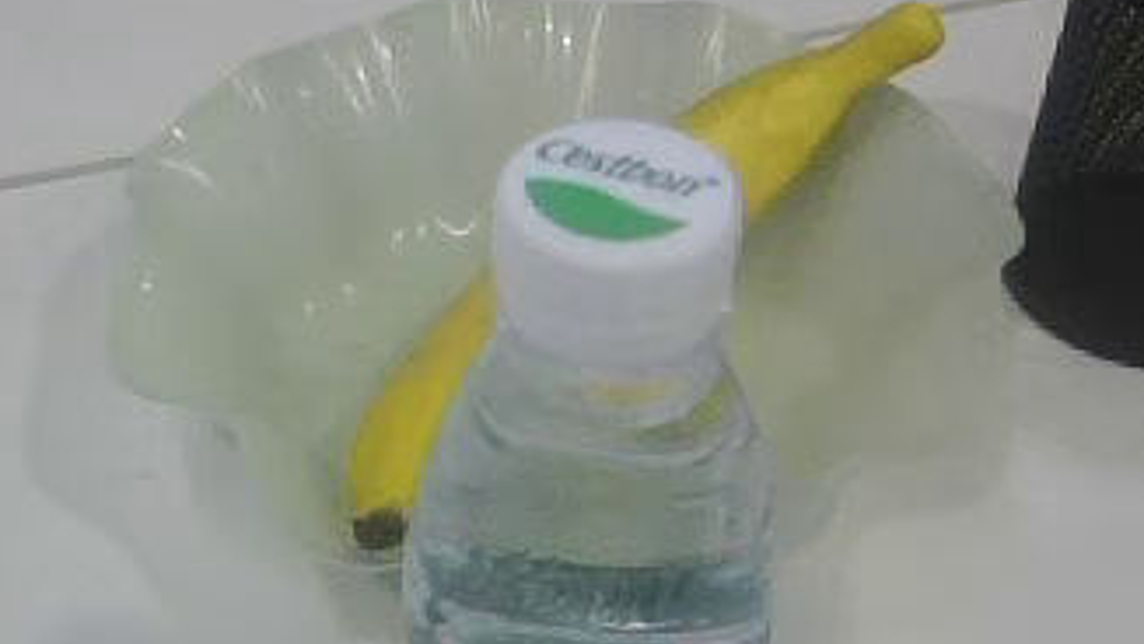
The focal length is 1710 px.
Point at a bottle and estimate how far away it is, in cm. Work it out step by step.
Position in the image: (589, 544)
Endpoints: (407, 569), (767, 585)
Size in the image = √((767 − 407)² + (585 − 569)²) = 360 px
Real size ≈ 5.5 cm
Distance from the camera = focal length × real size ÷ size in the image = 1710 × 5.5 ÷ 360 = 26.1 cm
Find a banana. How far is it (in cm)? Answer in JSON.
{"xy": [767, 117], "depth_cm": 43.7}
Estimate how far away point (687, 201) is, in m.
0.22
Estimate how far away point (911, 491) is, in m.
0.42
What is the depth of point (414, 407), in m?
0.38
